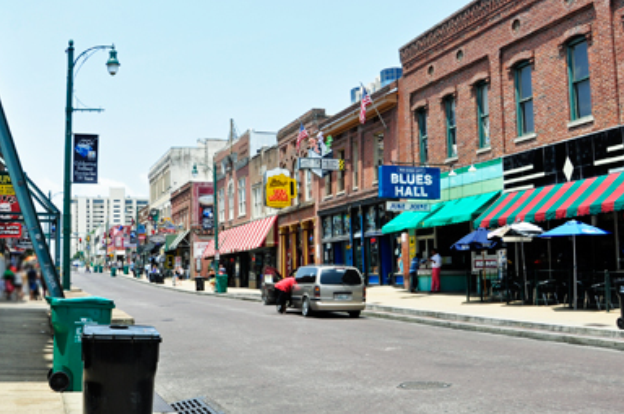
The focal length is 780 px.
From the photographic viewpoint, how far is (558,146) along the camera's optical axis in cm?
2391

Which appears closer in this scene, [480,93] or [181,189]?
[480,93]

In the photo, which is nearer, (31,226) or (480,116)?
(31,226)

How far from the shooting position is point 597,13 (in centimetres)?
2270

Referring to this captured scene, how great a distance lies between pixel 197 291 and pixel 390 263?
1530 centimetres

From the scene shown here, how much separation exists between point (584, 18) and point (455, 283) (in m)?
10.8

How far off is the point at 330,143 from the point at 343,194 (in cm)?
253

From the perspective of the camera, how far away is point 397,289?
32.2 metres

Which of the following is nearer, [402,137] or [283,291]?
[283,291]

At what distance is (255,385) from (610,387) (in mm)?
4500

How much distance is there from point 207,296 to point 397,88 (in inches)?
580

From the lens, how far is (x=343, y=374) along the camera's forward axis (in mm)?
11253

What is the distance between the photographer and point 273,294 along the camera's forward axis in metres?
30.0

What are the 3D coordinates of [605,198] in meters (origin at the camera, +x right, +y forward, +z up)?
(7.67, 20.62, 0.21)

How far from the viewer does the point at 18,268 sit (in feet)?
17.1

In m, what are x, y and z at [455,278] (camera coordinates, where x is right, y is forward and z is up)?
(5.42, 29.52, -2.70)

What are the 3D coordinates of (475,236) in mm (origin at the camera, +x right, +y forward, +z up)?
(4970, 23858, -894)

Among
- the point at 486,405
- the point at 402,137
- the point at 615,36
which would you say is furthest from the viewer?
the point at 402,137

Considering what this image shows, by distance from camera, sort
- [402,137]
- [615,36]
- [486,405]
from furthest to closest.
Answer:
1. [402,137]
2. [615,36]
3. [486,405]

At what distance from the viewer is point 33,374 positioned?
10715 millimetres

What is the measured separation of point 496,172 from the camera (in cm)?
2685

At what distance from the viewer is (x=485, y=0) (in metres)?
27.9

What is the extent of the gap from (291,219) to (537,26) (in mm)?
22155
